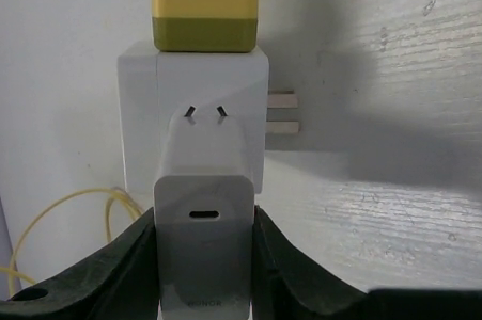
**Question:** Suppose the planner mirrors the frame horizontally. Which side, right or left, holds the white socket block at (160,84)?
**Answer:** Right

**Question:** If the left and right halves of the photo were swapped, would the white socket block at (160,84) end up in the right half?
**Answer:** Yes

